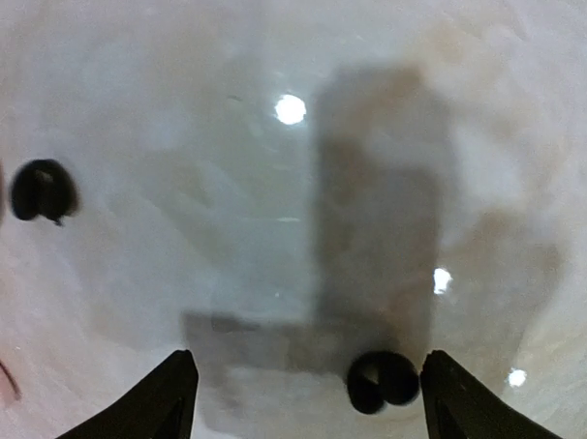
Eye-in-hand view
L/R of the glossy black earbud seen at (383, 381) w.r.t. gripper:
Right
the glossy black earbud seen at (383, 381) camera distance:
0.098 metres
